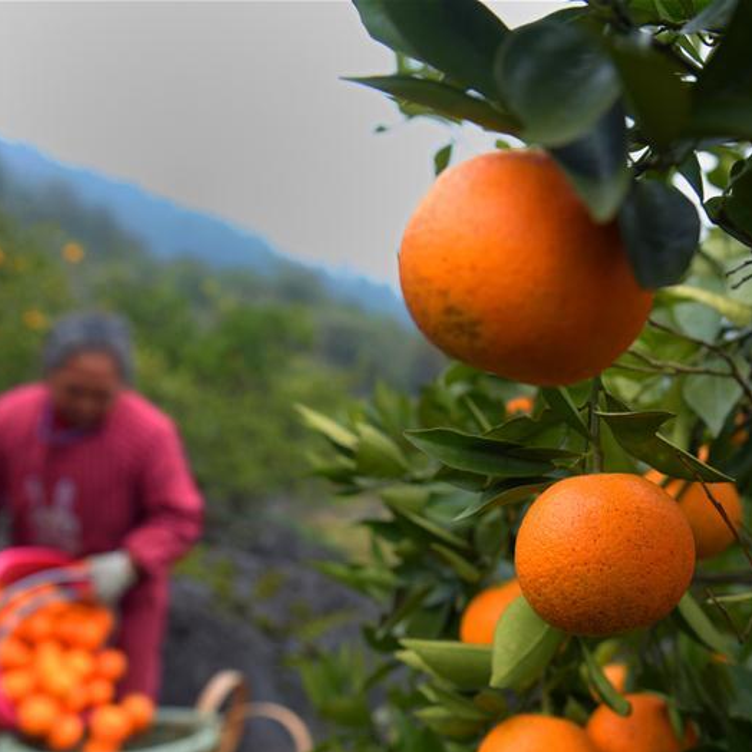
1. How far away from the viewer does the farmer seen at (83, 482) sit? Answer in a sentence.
From where the picture was taken, the farmer seen at (83, 482) is about 3.166m away.
